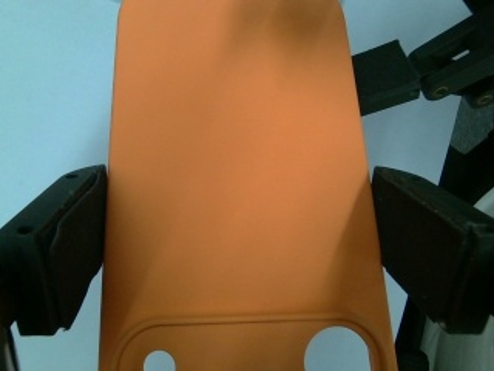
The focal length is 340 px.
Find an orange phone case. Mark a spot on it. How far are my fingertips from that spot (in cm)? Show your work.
Where the fingertips would meet: at (247, 191), depth ~ 11.2 cm
Orange phone case: at (243, 260), depth ~ 8.2 cm
Ahead = object depth - fingertip depth = 8.2 - 11.2 = -3.0 cm
Right of the fingertips ~ -0.4 cm
Down from the fingertips ~ 1.6 cm
Total distance = sqrt(ahead**2 + right**2 + down**2) = sqrt((-3.0)**2 + (-0.4)**2 + 1.6**2) = 3.4 cm
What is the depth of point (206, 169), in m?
0.087
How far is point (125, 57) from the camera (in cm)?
9.5
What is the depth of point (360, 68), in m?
0.130
